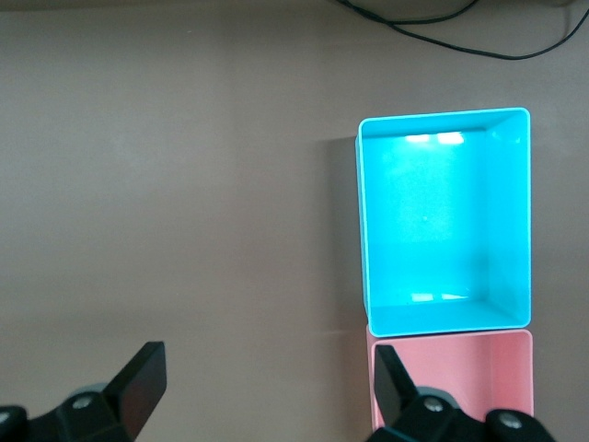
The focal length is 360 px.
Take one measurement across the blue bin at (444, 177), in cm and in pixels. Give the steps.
Real span ≈ 32.2 cm
Opposite edges: (441, 113), (453, 330)
Span in the image = √((453 − 441)² + (330 − 113)²) = 217 px
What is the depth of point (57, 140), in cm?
60.1
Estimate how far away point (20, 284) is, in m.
0.62
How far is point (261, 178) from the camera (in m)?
0.60
